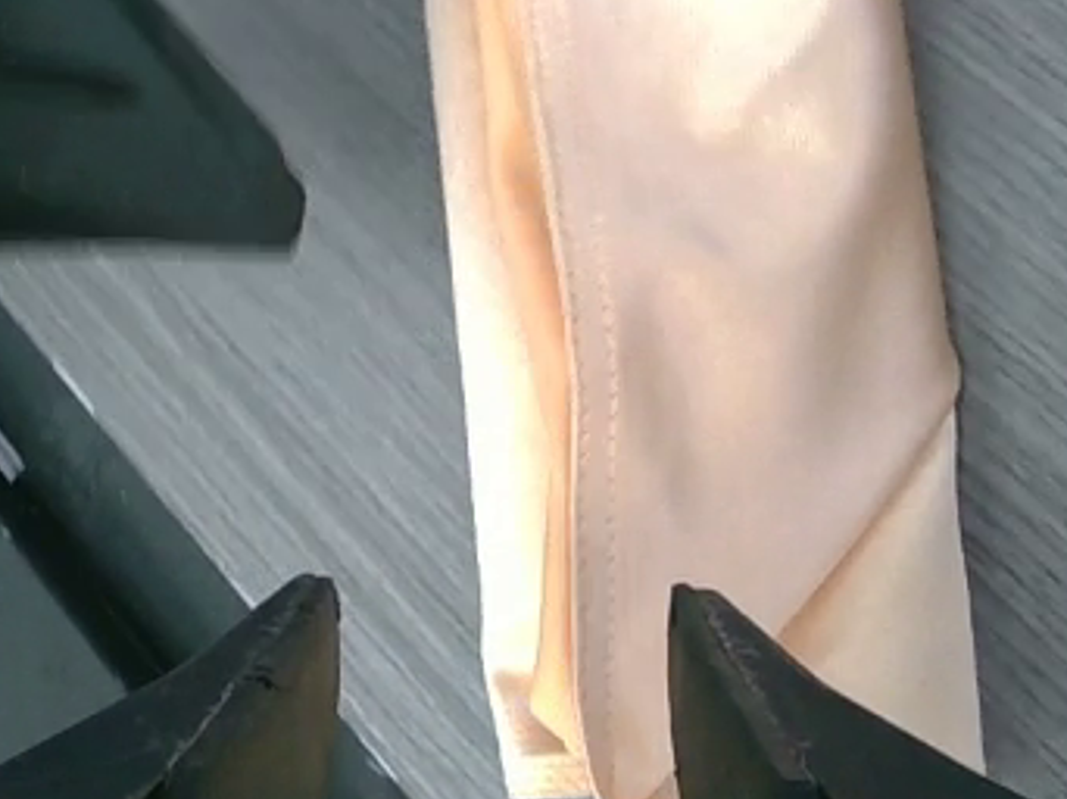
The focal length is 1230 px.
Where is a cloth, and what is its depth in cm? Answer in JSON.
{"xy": [712, 369], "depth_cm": 18.6}
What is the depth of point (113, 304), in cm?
28.7
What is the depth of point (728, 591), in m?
0.19
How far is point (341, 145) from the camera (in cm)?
25.6
